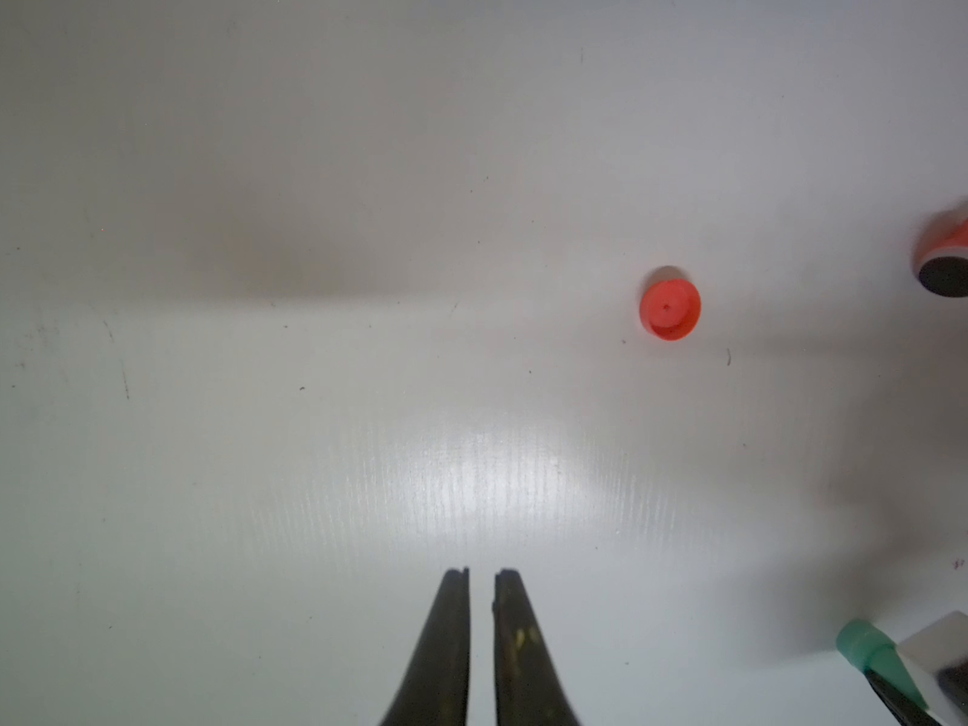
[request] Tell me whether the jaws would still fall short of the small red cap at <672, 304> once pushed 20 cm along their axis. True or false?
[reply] false
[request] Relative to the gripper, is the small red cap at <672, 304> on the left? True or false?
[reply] false
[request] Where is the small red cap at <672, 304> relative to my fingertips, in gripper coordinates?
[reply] right by 8.8 cm; up by 2.6 cm; forward by 11.7 cm
